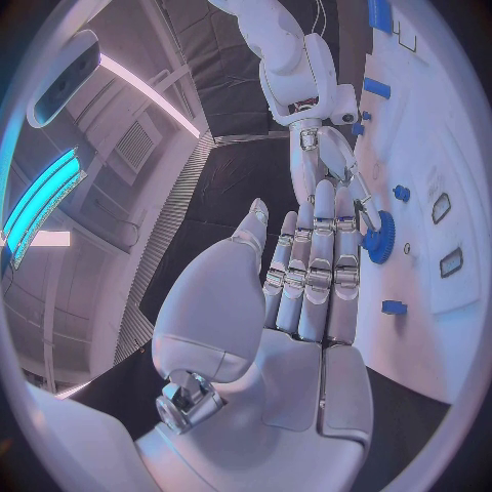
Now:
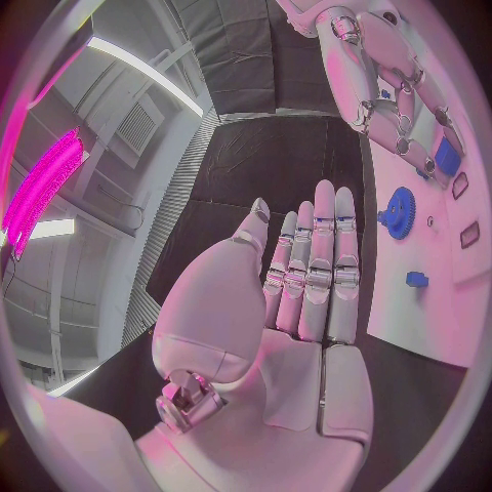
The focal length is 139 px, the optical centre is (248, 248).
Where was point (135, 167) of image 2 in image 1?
[133, 184]
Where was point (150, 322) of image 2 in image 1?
[142, 341]
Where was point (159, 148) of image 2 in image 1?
[156, 166]
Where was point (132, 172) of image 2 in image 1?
[129, 189]
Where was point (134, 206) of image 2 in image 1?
[130, 223]
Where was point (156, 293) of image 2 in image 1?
[149, 312]
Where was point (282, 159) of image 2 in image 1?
[274, 180]
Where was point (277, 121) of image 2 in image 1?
[269, 143]
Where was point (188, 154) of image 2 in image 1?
[184, 174]
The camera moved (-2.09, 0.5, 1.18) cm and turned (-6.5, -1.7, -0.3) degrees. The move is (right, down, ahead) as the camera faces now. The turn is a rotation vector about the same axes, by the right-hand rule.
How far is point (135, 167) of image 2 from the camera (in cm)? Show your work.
Same point in image 1: (133, 184)
Lens distortion: too large to triangulate
Depth ≈ 139.9 cm
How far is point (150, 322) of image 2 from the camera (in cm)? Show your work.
Same point in image 1: (142, 341)
Lens distortion: too large to triangulate
Depth ≈ 91.4 cm
